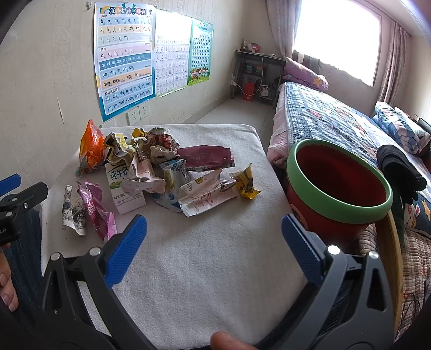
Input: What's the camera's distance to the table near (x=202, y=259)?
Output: 20.8 cm
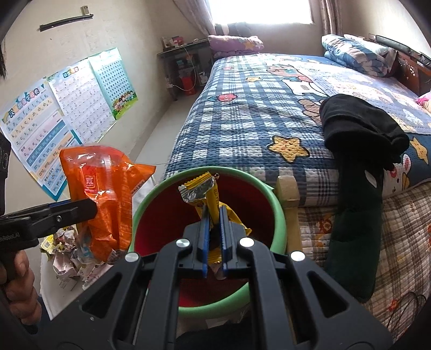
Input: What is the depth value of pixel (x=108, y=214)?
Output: 12.4 cm
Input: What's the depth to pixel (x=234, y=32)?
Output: 165.4 cm
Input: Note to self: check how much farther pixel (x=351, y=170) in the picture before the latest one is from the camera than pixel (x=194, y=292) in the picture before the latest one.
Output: 14.5 cm
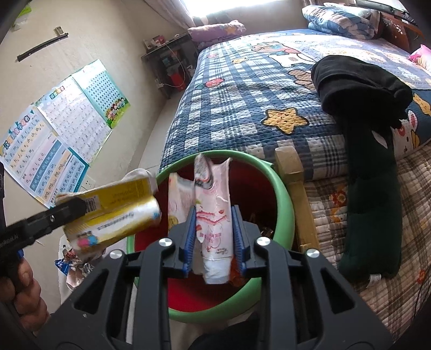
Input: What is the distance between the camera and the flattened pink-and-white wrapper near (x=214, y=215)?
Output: 11.5 cm
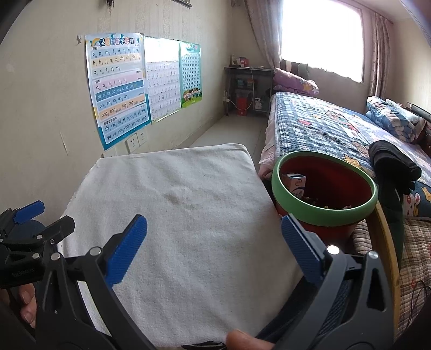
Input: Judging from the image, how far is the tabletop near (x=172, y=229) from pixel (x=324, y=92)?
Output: 269.9 cm
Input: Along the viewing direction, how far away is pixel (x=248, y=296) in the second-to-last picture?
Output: 10.0 cm
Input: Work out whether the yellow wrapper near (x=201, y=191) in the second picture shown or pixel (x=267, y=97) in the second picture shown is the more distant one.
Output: pixel (x=267, y=97) in the second picture shown
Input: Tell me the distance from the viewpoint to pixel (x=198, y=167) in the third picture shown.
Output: 14.0 cm
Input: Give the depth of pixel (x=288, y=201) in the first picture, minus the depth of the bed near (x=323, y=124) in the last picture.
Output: -45.1 cm
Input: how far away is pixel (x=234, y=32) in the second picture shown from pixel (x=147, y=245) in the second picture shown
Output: 245.0 cm
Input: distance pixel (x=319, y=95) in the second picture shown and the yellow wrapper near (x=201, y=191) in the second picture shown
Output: 71.8 cm
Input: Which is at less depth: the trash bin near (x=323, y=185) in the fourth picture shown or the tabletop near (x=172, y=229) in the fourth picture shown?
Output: the tabletop
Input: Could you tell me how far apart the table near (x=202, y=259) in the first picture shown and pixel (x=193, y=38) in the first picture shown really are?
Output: 135.4 cm
